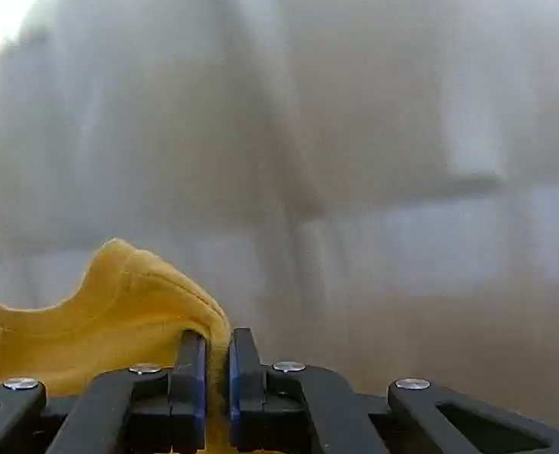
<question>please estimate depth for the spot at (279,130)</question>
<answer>It's 692 mm away.</answer>
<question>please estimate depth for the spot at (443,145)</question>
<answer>It's 617 mm away.</answer>
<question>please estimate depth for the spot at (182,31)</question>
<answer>It's 700 mm away.</answer>
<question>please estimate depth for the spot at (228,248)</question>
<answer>It's 768 mm away.</answer>
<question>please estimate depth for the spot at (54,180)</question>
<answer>It's 864 mm away.</answer>
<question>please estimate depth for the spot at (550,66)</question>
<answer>It's 531 mm away.</answer>
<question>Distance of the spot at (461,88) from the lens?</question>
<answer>Roughly 583 mm from the viewpoint.</answer>
